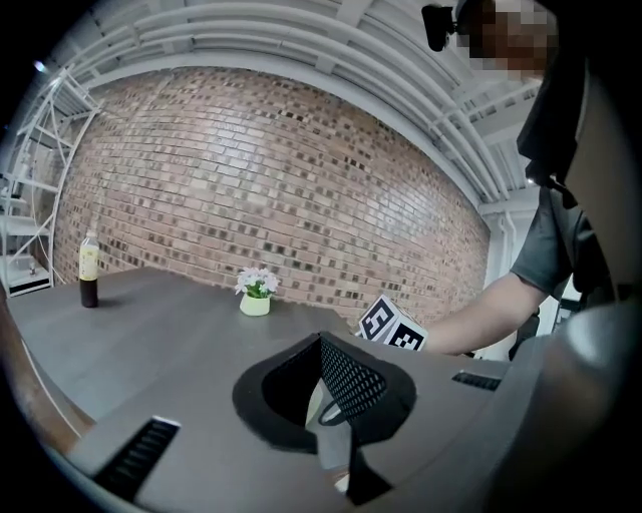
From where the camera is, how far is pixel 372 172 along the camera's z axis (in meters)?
1.025

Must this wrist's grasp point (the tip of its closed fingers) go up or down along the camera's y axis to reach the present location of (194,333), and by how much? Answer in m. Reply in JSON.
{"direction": "down", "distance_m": 0.179}

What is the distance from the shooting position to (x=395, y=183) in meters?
1.100

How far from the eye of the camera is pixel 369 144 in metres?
1.010

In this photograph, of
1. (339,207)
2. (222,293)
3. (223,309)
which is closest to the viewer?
(223,309)

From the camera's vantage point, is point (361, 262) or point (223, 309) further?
point (361, 262)

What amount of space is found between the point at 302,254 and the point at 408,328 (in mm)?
774

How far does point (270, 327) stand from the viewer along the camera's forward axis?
543 millimetres

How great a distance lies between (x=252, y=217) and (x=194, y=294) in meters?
0.497

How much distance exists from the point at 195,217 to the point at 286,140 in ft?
2.387

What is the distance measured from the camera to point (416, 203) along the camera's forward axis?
3.890ft

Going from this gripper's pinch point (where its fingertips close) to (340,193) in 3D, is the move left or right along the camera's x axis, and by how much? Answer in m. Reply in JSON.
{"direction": "right", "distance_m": 0.124}

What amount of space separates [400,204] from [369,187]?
12.78 inches

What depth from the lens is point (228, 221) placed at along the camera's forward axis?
0.762 metres

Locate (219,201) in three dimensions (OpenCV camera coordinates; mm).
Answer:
(-572, -297, 738)

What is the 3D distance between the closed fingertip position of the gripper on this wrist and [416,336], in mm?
142

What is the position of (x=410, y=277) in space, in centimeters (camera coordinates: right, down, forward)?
(78.6, 19.8, 119.9)

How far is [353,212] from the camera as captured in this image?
0.990m

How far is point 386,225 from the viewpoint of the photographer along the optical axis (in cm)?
108.3

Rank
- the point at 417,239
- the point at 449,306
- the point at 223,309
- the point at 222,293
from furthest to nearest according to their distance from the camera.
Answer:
1. the point at 449,306
2. the point at 417,239
3. the point at 222,293
4. the point at 223,309

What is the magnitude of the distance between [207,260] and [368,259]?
1.027 meters

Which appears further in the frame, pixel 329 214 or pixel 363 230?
pixel 363 230

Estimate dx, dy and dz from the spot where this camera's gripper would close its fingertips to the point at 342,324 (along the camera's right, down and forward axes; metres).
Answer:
(0.110, 0.322, 0.656)

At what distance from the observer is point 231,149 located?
72.9cm

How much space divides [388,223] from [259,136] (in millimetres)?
1085

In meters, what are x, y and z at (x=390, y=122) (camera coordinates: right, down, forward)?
(0.655, -1.233, 1.072)

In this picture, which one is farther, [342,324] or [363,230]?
[363,230]
